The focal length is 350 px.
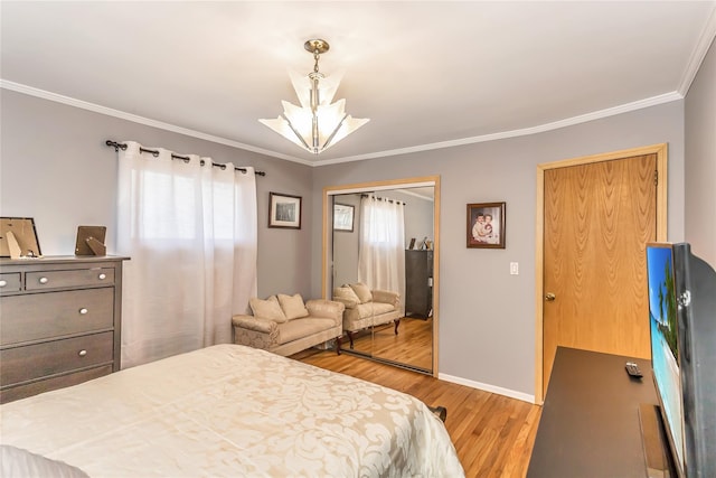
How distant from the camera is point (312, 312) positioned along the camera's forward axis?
434cm

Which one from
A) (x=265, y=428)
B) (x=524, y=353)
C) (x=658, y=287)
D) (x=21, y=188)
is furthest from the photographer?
(x=524, y=353)

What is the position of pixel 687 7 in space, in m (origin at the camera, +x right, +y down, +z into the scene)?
(1.45, -1.02, 1.53)

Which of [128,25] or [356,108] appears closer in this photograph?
[128,25]

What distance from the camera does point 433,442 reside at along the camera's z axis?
62.7 inches

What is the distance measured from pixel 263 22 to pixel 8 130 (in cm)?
209

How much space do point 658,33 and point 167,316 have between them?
13.0 feet

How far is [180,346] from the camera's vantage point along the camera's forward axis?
3.26 metres

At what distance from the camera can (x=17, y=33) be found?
179 cm

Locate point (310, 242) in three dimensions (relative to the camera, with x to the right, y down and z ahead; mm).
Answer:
(-653, 46, 4754)

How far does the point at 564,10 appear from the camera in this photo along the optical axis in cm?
155

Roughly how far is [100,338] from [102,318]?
14cm

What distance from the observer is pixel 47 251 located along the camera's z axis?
2531 mm

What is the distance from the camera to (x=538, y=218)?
121 inches

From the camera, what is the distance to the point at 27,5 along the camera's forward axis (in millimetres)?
1572

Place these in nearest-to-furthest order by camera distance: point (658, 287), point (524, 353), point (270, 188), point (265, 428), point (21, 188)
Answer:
point (658, 287) → point (265, 428) → point (21, 188) → point (524, 353) → point (270, 188)

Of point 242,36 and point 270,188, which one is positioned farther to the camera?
point 270,188

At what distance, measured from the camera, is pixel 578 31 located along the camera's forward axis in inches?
67.4

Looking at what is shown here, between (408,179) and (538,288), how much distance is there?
1.72 metres

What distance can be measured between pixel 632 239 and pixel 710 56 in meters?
1.33

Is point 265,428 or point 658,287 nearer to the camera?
point 658,287

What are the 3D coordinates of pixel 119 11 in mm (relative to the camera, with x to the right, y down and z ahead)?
(-1111, -1056, 1609)

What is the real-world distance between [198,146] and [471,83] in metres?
2.66
